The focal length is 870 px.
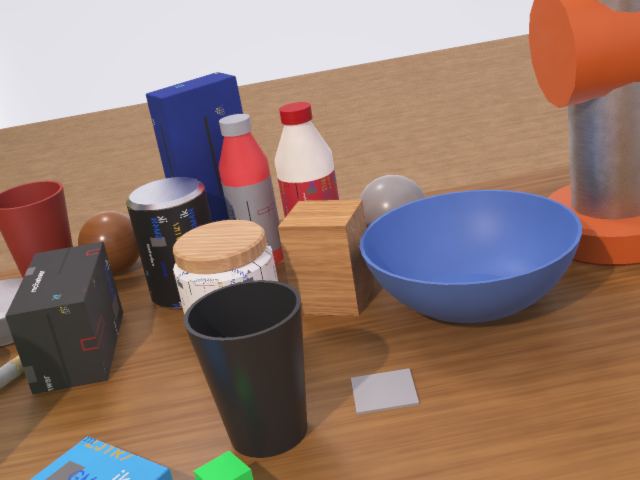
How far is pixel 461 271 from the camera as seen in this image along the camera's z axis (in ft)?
2.631

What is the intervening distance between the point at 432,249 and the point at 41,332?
35.4cm

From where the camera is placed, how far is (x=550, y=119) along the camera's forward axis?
12.516 ft

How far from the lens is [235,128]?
0.834m

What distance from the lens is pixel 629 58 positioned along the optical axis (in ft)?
2.333

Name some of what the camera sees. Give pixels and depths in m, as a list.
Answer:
- box [66,318]: 0.705 m
- ball [113,238]: 0.889 m

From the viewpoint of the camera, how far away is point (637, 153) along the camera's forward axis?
2.488 feet

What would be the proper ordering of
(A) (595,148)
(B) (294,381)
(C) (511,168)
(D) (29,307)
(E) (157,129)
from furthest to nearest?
(C) (511,168)
(E) (157,129)
(A) (595,148)
(D) (29,307)
(B) (294,381)

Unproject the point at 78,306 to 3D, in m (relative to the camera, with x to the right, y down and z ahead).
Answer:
(-0.194, 0.054, 0.702)

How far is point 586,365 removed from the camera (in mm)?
649

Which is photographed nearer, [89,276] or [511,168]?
[89,276]

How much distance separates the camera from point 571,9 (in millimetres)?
703

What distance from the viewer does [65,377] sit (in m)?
0.726

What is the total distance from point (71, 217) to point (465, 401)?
10.483ft

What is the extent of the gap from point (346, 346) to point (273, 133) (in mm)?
3588

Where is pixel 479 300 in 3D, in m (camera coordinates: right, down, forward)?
(0.122, 0.046, 0.668)

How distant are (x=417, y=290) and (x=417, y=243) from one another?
5.47 inches

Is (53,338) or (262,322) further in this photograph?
(53,338)
